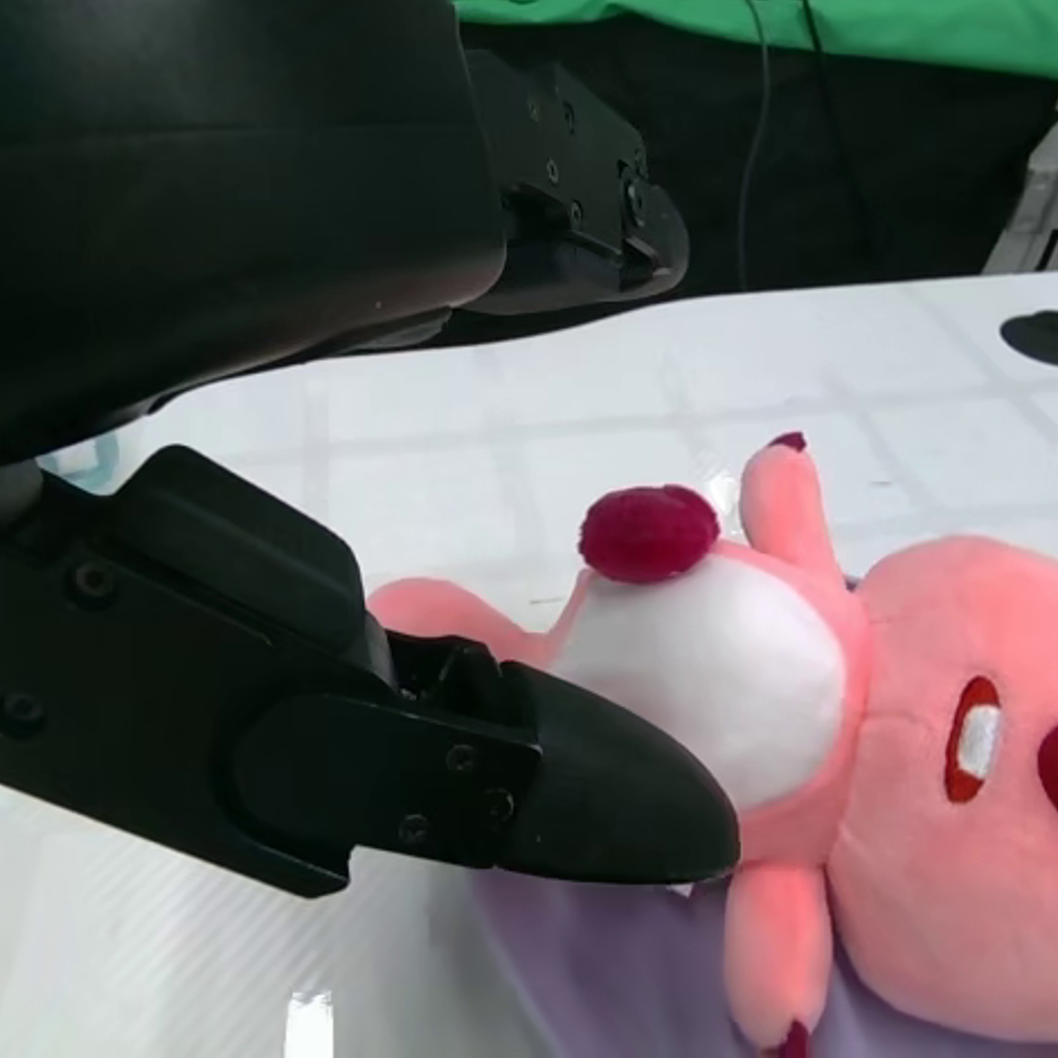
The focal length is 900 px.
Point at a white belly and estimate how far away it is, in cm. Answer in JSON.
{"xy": [716, 653], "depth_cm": 21.4}
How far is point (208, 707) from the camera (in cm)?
8.8
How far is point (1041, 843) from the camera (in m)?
0.190
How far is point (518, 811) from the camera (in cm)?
9.4
